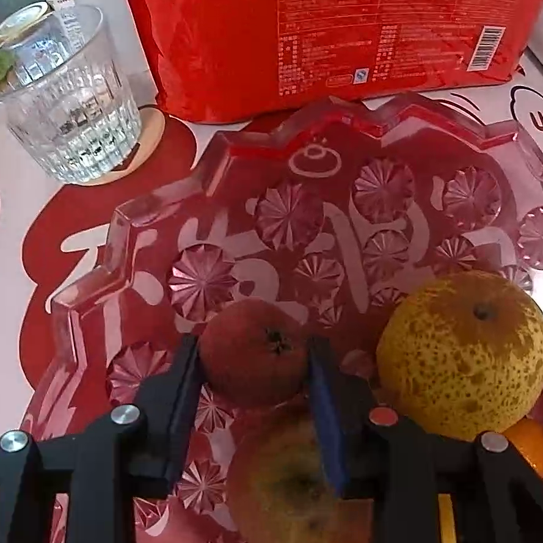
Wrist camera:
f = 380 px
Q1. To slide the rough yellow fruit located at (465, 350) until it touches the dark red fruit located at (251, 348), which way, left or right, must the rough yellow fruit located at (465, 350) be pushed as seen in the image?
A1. left

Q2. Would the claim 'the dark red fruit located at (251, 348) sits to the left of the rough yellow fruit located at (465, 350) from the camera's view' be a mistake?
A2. no

